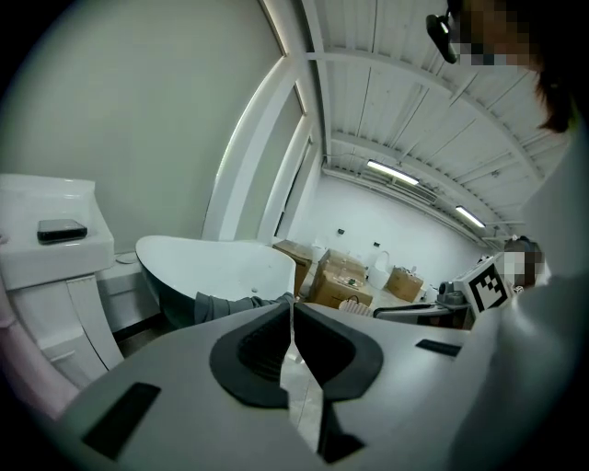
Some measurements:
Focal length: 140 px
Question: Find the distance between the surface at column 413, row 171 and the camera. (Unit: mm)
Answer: 2277

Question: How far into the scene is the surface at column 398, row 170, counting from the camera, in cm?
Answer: 222.4

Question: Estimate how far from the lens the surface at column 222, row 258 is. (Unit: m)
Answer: 1.011

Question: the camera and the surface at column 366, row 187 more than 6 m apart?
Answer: no

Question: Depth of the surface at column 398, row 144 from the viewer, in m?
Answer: 1.882

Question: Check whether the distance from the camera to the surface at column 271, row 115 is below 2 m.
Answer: yes

